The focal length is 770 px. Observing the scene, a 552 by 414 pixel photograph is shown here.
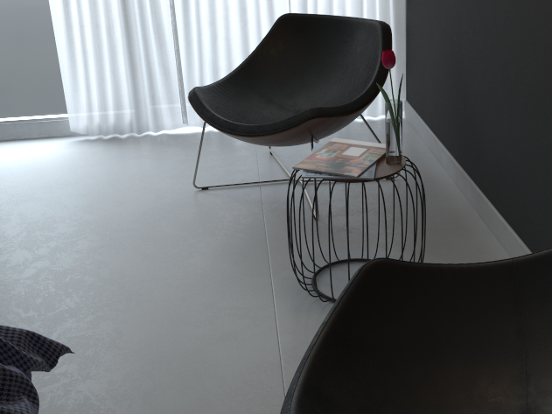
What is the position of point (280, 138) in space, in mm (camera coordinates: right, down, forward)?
(18, -268, 3025)

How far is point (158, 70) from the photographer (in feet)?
13.6

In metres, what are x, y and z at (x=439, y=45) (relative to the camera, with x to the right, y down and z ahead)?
(0.75, -0.73, 3.47)

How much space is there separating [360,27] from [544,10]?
1253mm

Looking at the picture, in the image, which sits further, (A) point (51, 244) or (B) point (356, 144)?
(A) point (51, 244)

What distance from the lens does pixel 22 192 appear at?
358 centimetres

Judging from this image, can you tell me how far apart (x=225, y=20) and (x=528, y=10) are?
202 centimetres

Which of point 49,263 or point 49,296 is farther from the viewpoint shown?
point 49,263

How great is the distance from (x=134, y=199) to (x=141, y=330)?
1.10 meters

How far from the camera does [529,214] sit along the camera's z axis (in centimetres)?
251

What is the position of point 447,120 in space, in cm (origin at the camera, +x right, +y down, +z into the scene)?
(77, -39, 344)

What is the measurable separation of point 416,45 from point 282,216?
135 cm

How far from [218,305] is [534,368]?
1205 millimetres

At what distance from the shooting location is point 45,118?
14.0 ft

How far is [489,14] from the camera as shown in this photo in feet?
9.00

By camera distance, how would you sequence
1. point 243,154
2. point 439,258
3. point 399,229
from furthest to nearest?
point 243,154 → point 399,229 → point 439,258

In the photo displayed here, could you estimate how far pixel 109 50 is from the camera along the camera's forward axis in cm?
408

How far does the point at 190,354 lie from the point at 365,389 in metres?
0.84

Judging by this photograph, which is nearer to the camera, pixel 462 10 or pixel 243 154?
pixel 462 10

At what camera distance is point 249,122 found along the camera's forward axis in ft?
11.0

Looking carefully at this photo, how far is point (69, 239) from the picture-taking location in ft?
10.1

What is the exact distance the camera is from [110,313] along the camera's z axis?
8.31 feet

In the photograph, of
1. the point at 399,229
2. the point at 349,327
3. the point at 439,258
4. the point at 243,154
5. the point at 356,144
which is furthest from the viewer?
the point at 243,154
